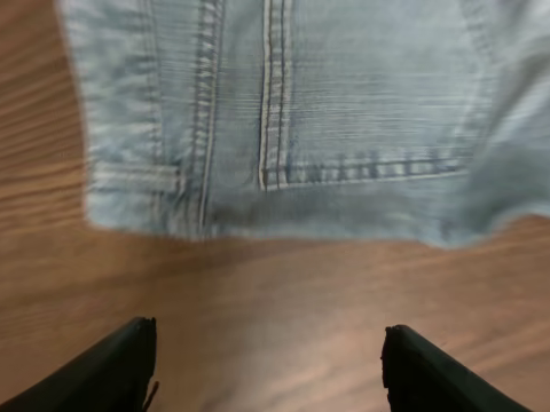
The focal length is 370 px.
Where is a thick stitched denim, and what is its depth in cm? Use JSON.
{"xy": [402, 119], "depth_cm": 19.9}
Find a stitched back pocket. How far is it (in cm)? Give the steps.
Position in the image: (379, 64)
Edges: (262, 94), (490, 94)
Size in pixels = 490 − 262 = 228 px
Actual size ≈ 12.6 cm
Distance from the camera = focal length × actual size / size in pixels = 370 × 12.6 / 228 = 20.4 cm
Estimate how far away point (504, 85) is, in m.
0.204
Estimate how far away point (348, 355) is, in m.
0.240
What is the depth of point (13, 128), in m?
0.209
